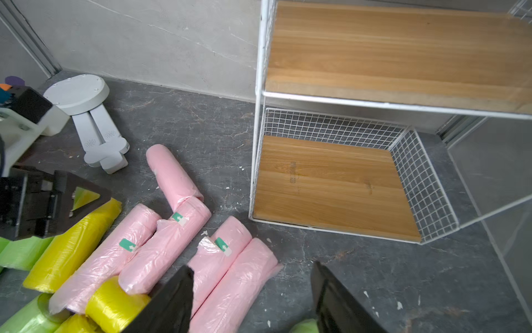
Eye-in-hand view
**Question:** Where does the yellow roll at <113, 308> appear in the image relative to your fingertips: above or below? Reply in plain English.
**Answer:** In the image, the yellow roll at <113, 308> is below the fingertips.

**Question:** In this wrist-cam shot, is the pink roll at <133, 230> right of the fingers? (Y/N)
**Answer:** N

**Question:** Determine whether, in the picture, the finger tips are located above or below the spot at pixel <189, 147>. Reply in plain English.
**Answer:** The finger tips appear below the spot at pixel <189, 147> in the picture.

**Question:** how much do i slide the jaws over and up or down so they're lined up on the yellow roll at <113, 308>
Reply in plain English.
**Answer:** 0.169 metres left and 0.150 metres down in the end effector's frame.

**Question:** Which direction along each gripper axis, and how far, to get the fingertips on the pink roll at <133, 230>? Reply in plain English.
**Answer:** In the end effector's frame, the offset from the fingertips to the pink roll at <133, 230> is 0.181 metres left, 0.113 metres down and 0.142 metres forward.

